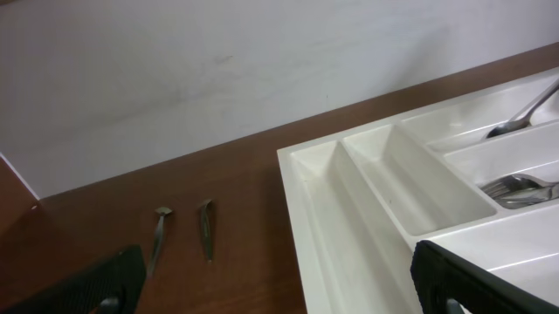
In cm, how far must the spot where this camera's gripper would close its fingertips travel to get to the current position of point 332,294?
19.4

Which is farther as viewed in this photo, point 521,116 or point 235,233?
point 521,116

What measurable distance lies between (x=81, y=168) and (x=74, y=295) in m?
0.684

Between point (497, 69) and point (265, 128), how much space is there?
0.490m

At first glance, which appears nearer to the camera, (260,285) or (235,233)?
(260,285)

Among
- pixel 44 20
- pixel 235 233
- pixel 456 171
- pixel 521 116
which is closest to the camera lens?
pixel 456 171

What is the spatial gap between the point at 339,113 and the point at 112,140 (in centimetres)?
48.6

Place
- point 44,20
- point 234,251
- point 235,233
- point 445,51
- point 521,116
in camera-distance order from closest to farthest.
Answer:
point 234,251
point 235,233
point 521,116
point 44,20
point 445,51

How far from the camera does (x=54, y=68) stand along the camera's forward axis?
1.731 ft

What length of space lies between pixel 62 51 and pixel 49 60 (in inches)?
1.28

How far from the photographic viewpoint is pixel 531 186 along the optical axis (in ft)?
0.950

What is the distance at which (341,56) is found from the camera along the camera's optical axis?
22.51 inches

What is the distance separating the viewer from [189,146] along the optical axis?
62.7cm

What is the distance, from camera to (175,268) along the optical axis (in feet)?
1.128

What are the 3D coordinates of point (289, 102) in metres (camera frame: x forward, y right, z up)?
(0.604, 0.019, 0.118)

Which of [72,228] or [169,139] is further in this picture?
[169,139]

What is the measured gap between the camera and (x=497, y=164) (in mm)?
316

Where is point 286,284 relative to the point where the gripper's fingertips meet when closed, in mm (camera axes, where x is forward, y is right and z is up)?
(187, 6, -93)

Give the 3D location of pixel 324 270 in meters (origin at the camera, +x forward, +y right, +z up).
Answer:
(0.280, 0.043, -0.112)

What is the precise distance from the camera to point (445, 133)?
41.4 cm

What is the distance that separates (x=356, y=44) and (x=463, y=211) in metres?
0.409

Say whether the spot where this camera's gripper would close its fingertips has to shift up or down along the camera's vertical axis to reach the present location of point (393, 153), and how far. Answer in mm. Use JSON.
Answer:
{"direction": "up", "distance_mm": 40}

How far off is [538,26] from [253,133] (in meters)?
0.634

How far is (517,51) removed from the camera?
0.604 meters

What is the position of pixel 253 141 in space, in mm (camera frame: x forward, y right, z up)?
(592, -56, 34)

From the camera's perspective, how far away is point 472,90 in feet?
1.712

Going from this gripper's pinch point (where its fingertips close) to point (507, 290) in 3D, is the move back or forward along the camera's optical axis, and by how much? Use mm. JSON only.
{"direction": "back", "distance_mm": 34}
